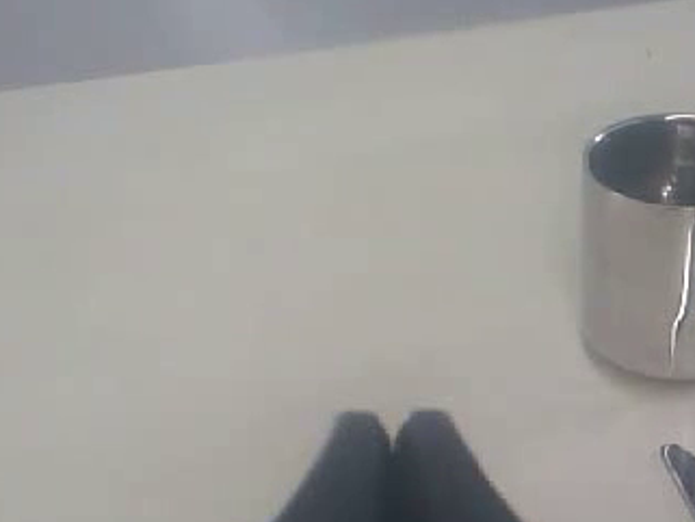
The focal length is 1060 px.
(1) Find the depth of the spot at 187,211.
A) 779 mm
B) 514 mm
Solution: B) 514 mm
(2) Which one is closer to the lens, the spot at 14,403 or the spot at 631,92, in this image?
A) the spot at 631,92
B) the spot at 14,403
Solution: B) the spot at 14,403
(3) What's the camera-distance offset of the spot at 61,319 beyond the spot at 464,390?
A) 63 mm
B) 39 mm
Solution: A) 63 mm
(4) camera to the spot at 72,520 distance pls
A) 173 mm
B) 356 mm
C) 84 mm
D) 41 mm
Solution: B) 356 mm
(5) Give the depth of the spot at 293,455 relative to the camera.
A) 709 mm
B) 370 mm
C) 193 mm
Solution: B) 370 mm
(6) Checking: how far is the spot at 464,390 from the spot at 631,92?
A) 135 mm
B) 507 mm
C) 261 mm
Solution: C) 261 mm
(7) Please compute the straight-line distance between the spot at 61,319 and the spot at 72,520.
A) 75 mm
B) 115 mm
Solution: B) 115 mm
